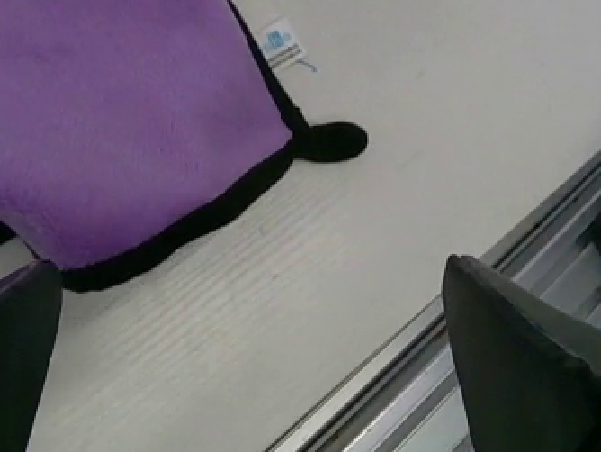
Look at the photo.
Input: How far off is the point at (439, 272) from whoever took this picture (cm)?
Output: 35.1
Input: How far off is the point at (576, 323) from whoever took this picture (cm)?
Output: 10.8
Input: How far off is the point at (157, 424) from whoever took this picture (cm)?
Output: 28.2
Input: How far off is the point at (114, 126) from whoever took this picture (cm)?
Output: 22.9
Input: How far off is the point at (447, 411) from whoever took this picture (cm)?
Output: 34.4
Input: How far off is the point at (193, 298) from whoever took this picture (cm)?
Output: 29.1
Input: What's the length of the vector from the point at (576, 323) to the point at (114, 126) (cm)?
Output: 16.6
